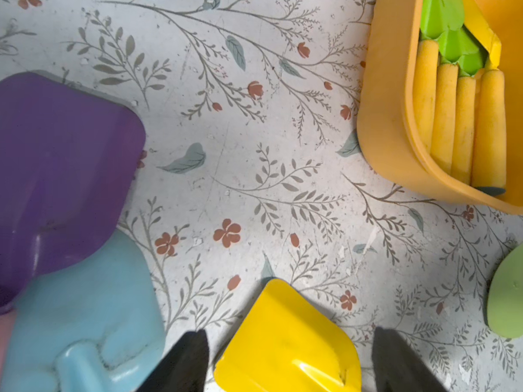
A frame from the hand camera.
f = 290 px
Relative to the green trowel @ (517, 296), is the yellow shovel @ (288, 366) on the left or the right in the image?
left
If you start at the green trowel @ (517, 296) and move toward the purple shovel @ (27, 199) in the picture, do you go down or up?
up
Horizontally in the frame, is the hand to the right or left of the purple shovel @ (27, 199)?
right
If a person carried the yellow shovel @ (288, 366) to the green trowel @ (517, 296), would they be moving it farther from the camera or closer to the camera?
farther
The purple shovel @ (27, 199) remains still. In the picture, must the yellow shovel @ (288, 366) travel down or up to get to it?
up
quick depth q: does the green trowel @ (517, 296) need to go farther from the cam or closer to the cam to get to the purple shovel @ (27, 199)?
closer
